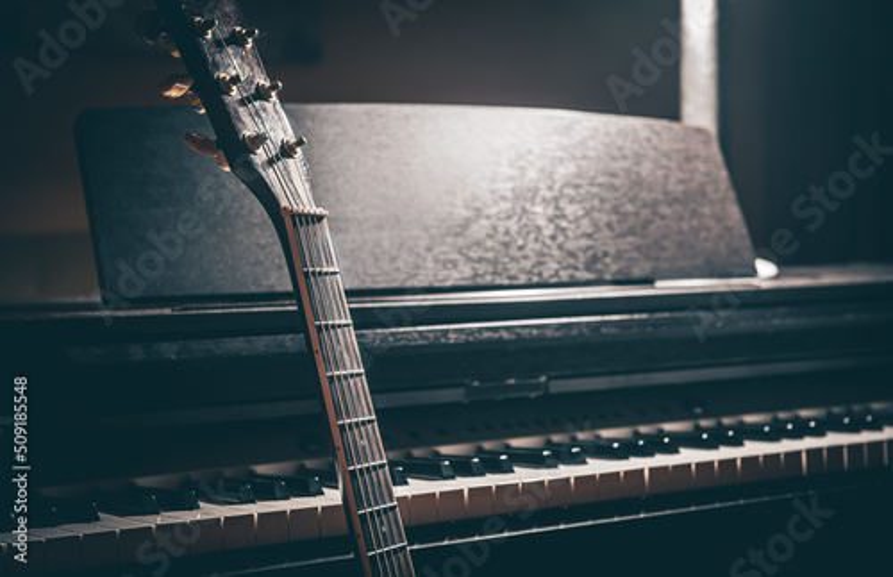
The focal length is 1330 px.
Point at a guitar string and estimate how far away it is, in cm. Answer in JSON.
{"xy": [359, 401], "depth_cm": 82.6}
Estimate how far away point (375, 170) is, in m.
1.078
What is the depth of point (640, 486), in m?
0.909
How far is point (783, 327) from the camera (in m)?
1.076
